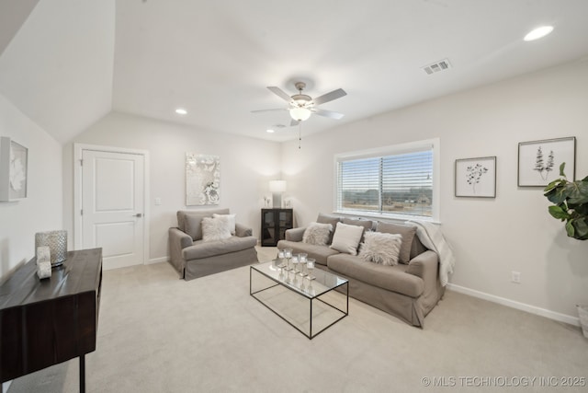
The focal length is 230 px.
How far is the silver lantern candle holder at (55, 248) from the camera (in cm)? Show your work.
Edge pixels: (53, 230), (53, 267)
Physical size: about 31.5 cm
Size in the image = 267 - 230 = 37 px
Distance from the camera = focal length * physical size / size in the image = 230 * 31.5 / 37 = 195.8 cm
